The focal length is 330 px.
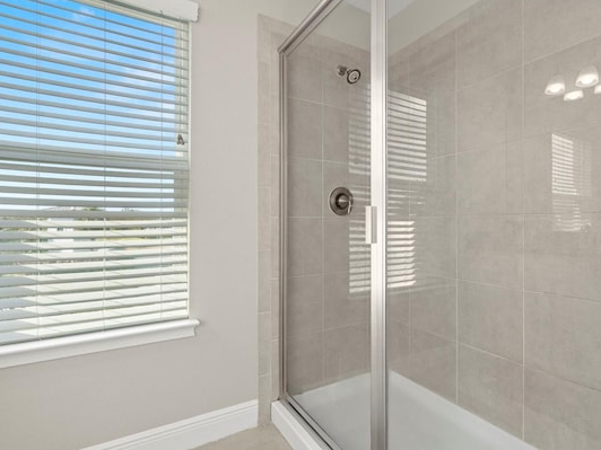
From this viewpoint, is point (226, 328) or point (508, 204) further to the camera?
point (226, 328)

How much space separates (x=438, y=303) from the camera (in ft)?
3.77

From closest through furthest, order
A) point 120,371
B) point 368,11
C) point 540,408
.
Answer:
point 540,408, point 368,11, point 120,371

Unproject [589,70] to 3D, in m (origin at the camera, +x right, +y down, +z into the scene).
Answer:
(0.73, -0.39, 0.79)

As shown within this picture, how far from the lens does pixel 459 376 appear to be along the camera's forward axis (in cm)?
115

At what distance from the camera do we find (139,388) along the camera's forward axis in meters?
1.49

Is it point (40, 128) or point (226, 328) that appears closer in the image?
point (40, 128)

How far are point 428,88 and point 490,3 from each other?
1.03ft

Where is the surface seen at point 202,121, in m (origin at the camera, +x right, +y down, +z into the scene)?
(-0.46, -0.49, 1.58)

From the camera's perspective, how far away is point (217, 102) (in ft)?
5.28

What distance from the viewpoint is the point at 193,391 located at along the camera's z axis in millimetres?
1590

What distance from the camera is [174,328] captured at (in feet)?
4.95

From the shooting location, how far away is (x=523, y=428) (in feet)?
3.35

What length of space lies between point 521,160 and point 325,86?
83 cm

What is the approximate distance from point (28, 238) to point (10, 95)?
1.76 feet

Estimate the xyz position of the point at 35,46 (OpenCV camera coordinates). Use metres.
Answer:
(-1.01, -0.68, 1.31)

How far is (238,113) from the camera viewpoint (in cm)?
166

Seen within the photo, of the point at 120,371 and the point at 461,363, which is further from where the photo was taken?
the point at 120,371

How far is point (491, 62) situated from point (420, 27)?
26 centimetres

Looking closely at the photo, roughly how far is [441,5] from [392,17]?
19 centimetres

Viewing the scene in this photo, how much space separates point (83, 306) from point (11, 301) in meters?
0.22

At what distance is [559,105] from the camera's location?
868 millimetres

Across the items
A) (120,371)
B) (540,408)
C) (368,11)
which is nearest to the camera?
(540,408)
